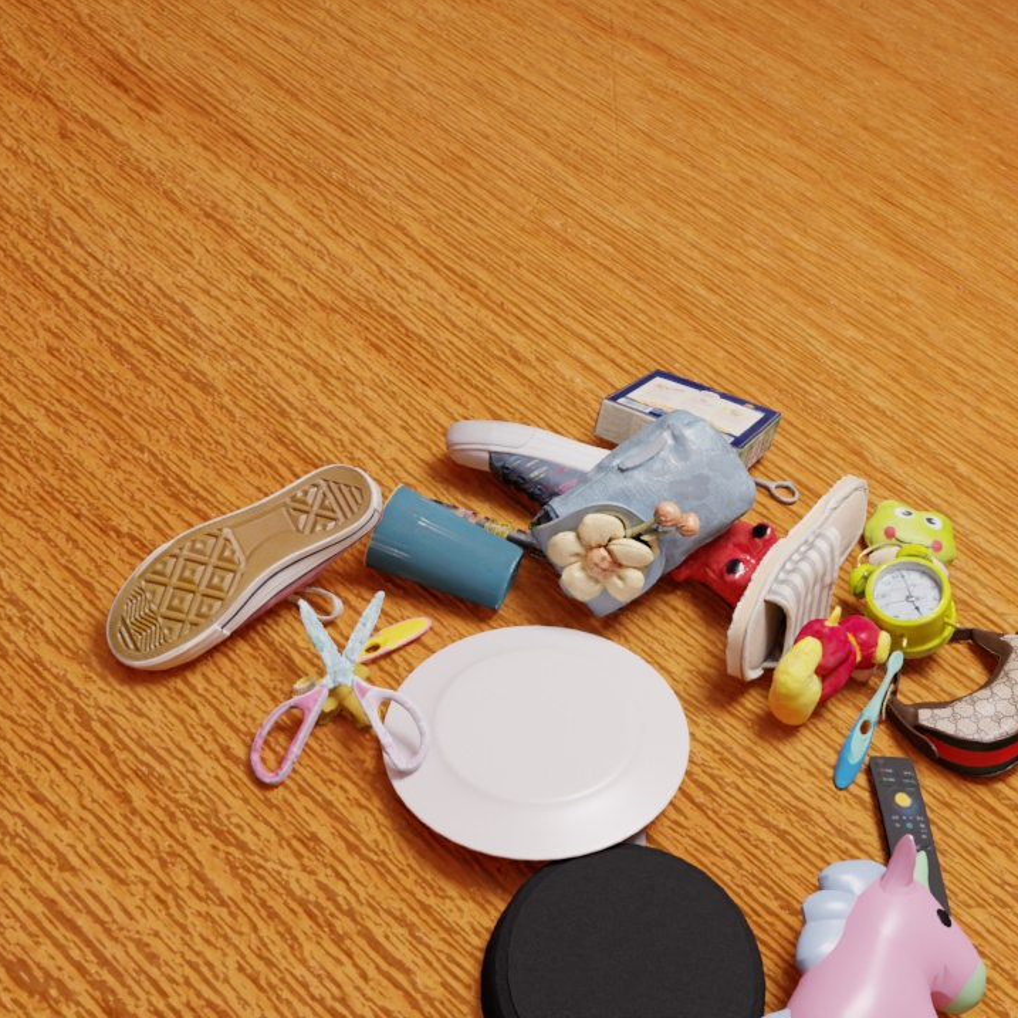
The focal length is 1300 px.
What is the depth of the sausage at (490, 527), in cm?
118.6
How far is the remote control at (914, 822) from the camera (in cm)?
105.7
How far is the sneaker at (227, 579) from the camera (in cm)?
106.4
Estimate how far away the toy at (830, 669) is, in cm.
111.5
